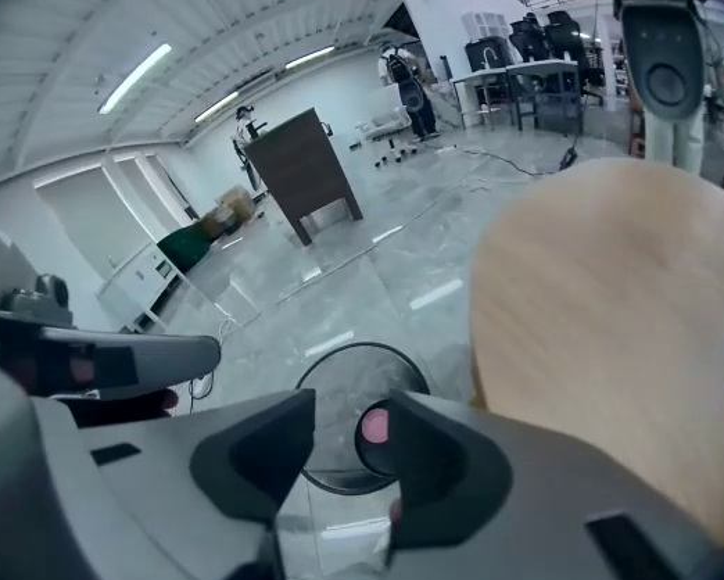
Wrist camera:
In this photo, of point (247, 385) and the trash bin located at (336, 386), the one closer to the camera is the trash bin located at (336, 386).
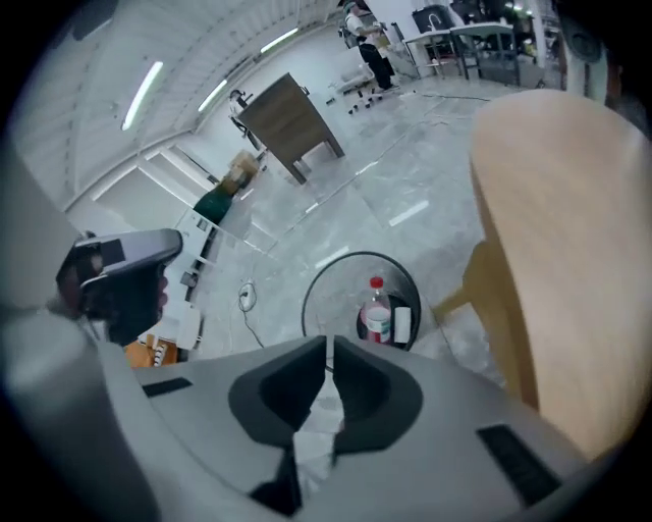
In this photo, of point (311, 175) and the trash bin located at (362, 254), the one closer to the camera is the trash bin located at (362, 254).
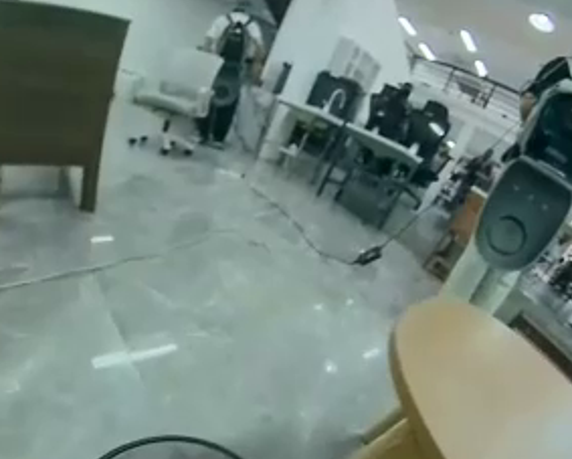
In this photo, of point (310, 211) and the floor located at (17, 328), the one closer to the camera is the floor located at (17, 328).
